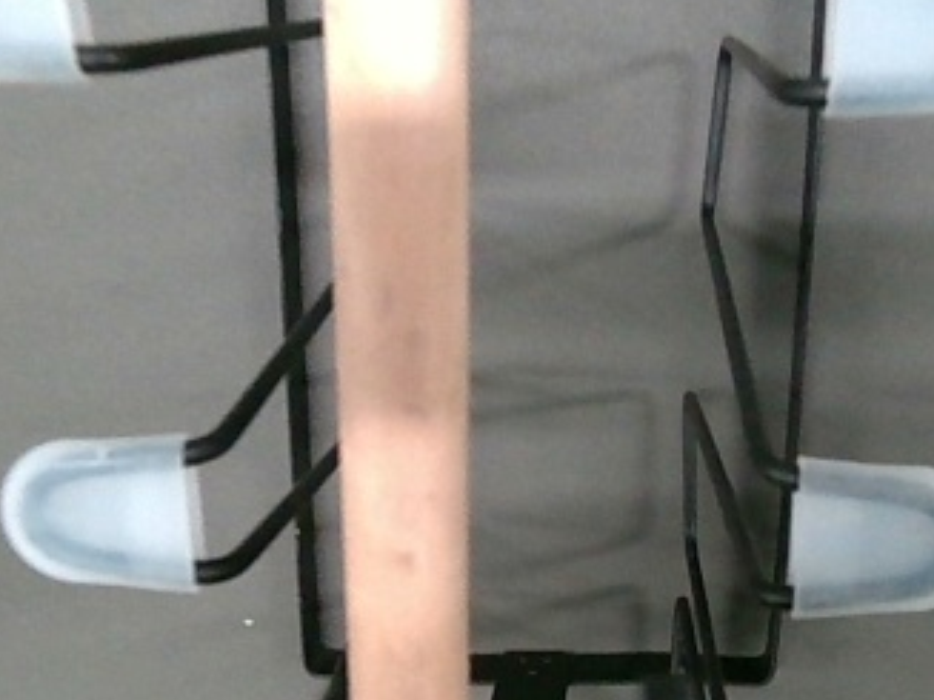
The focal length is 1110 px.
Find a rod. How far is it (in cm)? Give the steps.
Pixel: (392, 247)
Edge pixels: (335, 357), (467, 357)
Size in the image = 467 - 335 = 132 px
True size ≈ 1.2 cm
Distance from the camera = focal length · true size / size in the image = 1110 · 1.2 / 132 = 10.1 cm
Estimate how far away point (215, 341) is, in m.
0.293
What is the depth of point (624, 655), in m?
0.315
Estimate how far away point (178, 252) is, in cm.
28.7
